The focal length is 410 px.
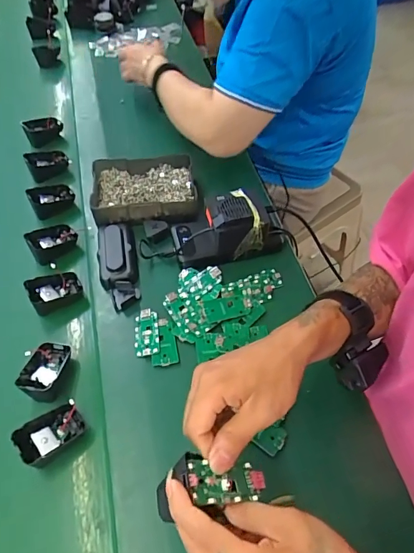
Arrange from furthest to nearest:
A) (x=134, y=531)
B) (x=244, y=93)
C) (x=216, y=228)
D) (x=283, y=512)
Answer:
(x=244, y=93) > (x=216, y=228) > (x=134, y=531) > (x=283, y=512)

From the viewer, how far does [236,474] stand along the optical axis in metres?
0.321

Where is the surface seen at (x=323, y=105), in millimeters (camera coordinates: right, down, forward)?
(207, -302, 733)

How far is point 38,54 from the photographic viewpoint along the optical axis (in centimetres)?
97.2

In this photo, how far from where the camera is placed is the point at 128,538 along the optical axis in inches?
15.58

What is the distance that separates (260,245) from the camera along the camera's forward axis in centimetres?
59.0

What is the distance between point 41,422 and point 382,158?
6.563 ft

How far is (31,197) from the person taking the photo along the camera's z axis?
2.116ft

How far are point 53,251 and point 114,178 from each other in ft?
0.532

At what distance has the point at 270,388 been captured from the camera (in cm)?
32.9

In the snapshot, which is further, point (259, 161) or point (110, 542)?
point (259, 161)

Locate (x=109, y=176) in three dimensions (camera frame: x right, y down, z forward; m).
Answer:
(-0.162, -0.166, 0.686)

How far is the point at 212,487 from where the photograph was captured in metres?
0.308

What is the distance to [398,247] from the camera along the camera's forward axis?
443mm

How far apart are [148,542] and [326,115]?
2.331 feet

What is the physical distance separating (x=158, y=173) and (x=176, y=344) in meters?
0.313

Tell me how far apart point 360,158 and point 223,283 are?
166.7cm

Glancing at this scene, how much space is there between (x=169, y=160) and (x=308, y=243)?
456mm

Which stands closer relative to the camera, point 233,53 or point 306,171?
point 233,53

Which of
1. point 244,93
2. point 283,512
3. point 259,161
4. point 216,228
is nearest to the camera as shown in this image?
point 283,512

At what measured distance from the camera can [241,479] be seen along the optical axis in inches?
12.64

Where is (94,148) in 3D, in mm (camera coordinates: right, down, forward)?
(-225, -255, 827)
